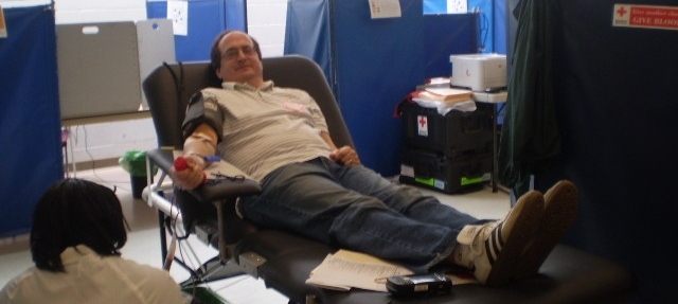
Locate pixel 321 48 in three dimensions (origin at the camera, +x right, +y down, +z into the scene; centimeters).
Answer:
(-10, -60, 441)

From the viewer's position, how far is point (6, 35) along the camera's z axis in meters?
3.43

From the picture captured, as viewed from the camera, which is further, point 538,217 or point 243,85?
point 243,85

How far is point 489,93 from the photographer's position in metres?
4.27

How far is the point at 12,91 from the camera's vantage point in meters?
3.50

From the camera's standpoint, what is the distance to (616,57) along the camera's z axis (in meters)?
2.31

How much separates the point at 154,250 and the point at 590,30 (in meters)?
2.15

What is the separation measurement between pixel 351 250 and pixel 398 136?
273 cm

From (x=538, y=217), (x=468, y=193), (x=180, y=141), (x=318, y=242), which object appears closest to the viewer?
(x=538, y=217)

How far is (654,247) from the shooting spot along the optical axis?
230 cm

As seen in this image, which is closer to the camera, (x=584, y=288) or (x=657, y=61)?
(x=584, y=288)

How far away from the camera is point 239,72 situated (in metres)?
2.80

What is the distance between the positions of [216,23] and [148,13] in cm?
54

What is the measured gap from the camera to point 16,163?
140 inches

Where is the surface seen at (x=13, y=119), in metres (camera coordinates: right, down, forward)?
(-1.49, -0.15, 3.51)

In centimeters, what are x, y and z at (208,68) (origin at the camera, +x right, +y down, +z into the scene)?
(-49, -31, 287)

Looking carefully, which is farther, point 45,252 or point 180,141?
point 180,141

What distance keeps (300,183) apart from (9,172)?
1.86 m

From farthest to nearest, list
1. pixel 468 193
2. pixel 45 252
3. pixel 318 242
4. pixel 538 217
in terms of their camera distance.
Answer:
pixel 468 193
pixel 318 242
pixel 538 217
pixel 45 252

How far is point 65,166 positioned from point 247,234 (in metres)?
2.12

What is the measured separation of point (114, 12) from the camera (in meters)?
5.18

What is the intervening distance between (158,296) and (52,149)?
2387mm

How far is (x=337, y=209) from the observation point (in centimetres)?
213
